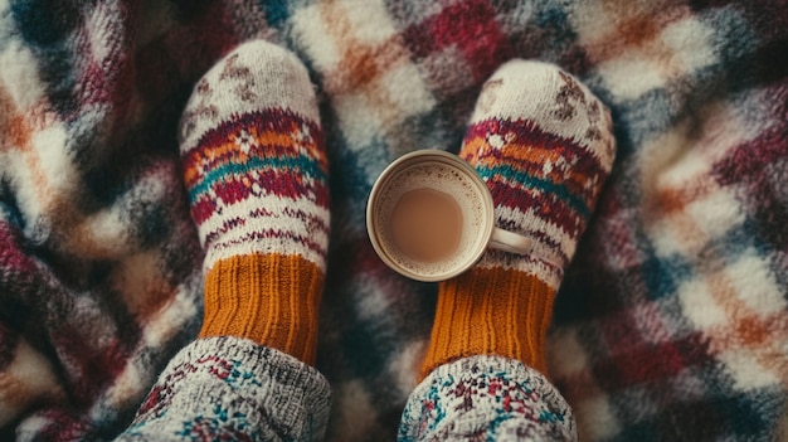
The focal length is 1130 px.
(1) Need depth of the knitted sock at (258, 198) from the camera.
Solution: Around 81.3 cm
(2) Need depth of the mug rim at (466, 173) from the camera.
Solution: Around 75.1 cm
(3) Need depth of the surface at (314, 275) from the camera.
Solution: Around 80.1 cm
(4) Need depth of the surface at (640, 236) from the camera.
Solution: Around 83.3 cm
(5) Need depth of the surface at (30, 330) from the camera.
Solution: Around 79.7 cm
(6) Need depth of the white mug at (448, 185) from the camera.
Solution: Around 76.1 cm
